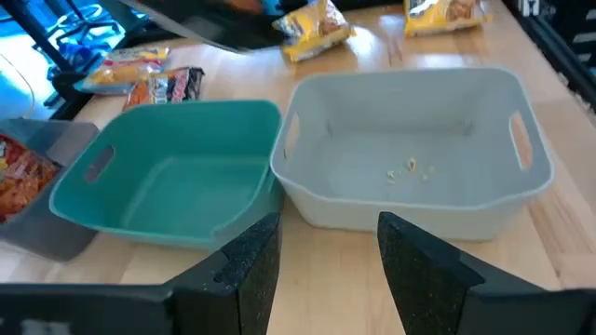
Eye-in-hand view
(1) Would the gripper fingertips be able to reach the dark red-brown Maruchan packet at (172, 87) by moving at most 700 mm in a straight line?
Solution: Yes.
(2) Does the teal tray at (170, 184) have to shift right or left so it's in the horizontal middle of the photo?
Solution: Right.
